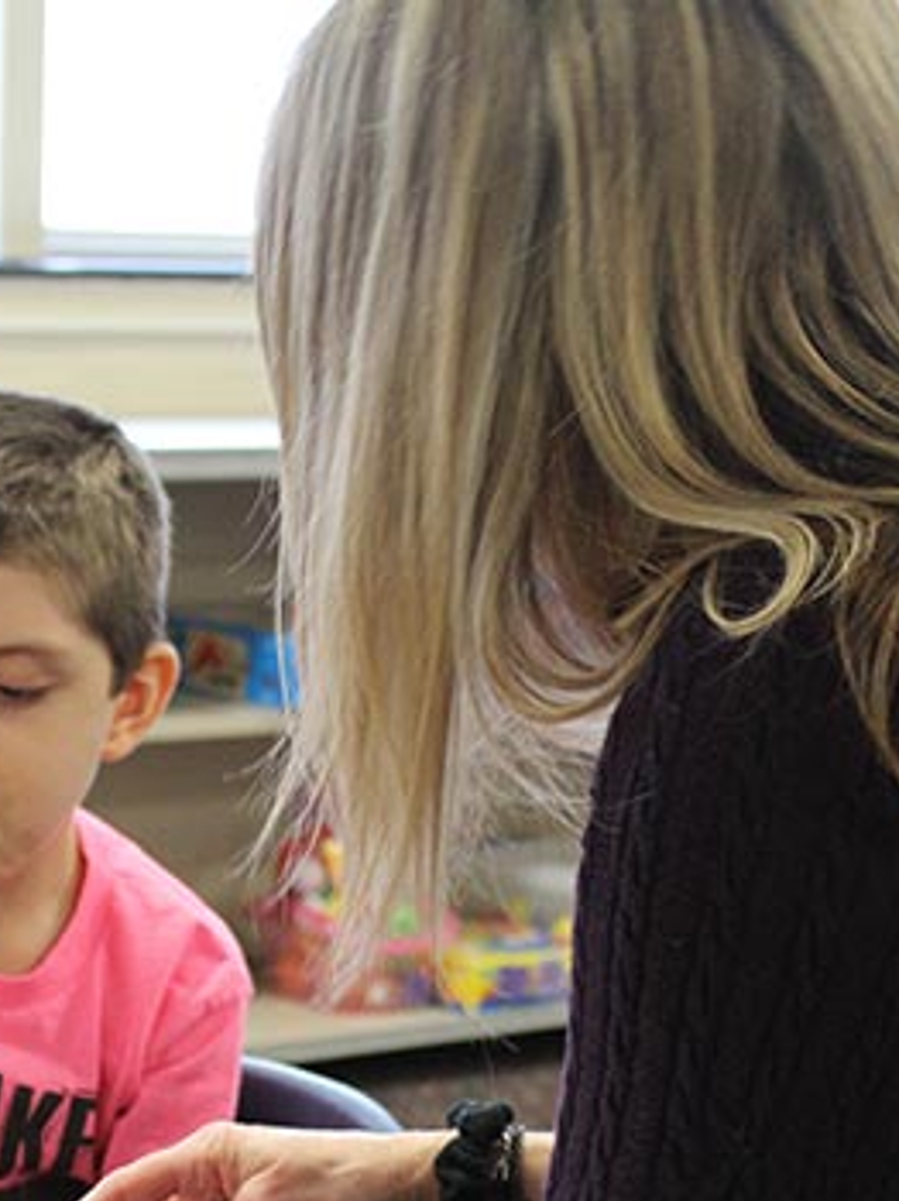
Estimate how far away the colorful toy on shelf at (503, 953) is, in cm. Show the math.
Edges: (436, 959), (571, 959)
Actual size ≈ 18.8 cm
Size in the image = 571 - 436 = 135 px
Focal length ≈ 3000 px
Distance = focal length * actual size / size in the image = 3000 * 18.8 / 135 = 417.8 cm
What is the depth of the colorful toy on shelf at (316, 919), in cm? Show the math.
Edges: (260, 926), (448, 928)
Actual size ≈ 25.8 cm
Size in the image = sqrt((448 - 260)^2 + (928 - 926)^2) = 188 px
Distance = focal length * actual size / size in the image = 3000 * 25.8 / 188 = 411.7 cm
